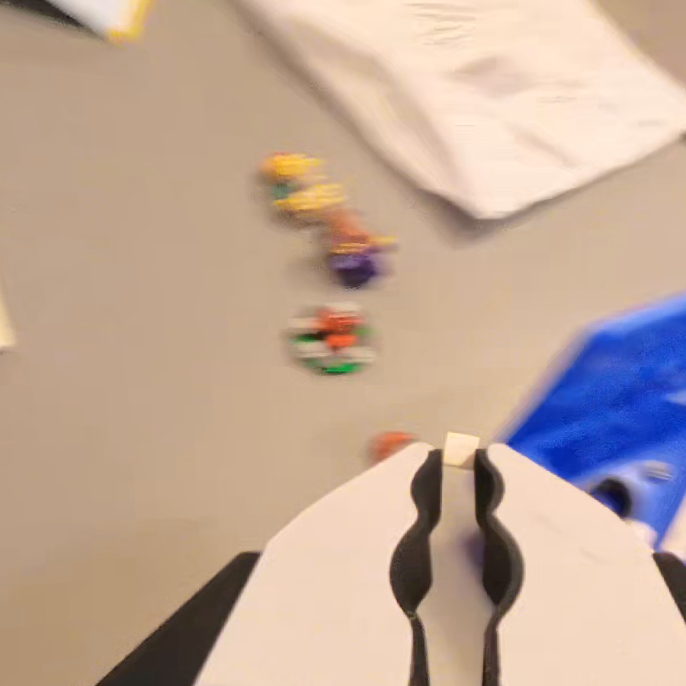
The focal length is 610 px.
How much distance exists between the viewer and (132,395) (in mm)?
246

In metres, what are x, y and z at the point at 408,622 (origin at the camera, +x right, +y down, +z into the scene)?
(0.009, 0.038, 0.076)

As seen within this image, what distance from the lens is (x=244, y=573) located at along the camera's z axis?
9.0 centimetres

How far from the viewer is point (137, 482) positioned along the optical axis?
0.226 metres

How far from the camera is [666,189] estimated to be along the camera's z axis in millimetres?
359

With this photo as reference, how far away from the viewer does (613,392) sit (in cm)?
18.6

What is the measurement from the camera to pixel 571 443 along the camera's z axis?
0.205m

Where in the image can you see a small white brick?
(460, 447)

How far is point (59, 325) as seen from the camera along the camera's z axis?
0.853 ft

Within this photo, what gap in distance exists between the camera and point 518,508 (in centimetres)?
9.8
